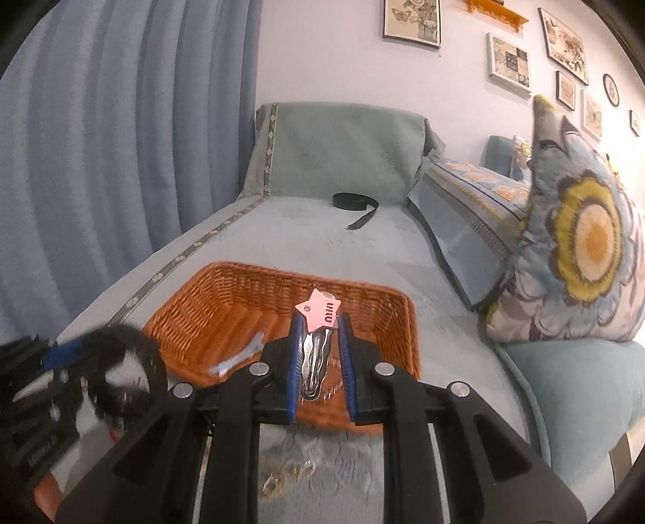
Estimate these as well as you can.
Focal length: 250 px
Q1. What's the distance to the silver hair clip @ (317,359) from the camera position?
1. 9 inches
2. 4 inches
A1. 2

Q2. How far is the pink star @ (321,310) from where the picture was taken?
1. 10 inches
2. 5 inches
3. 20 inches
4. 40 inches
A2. 2

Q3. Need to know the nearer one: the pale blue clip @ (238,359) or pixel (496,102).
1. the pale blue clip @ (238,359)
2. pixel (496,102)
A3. 1

